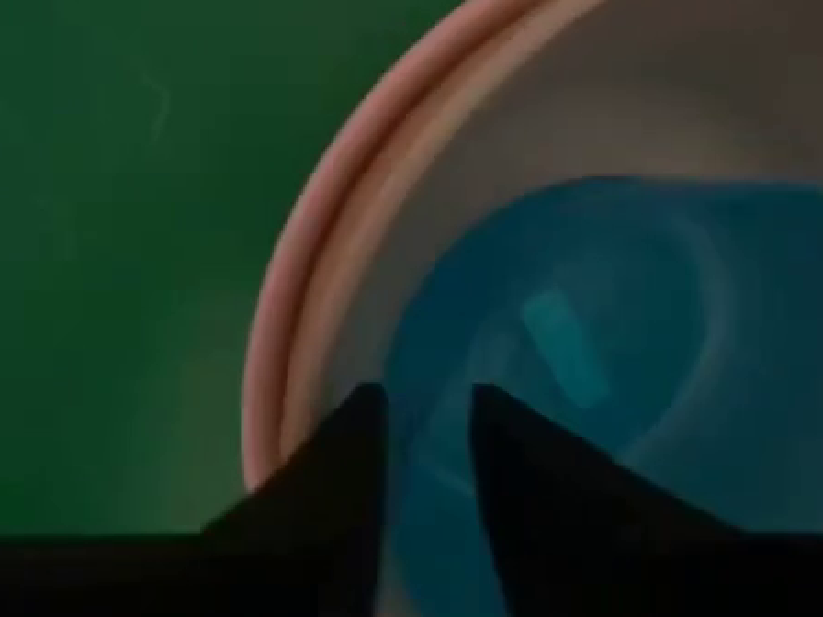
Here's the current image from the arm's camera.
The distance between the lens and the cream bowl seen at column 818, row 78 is 0.124 m.
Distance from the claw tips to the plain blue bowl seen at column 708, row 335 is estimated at 0.080 m.
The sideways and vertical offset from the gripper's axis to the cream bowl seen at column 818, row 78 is 0.082 m to the right and 0.058 m up.
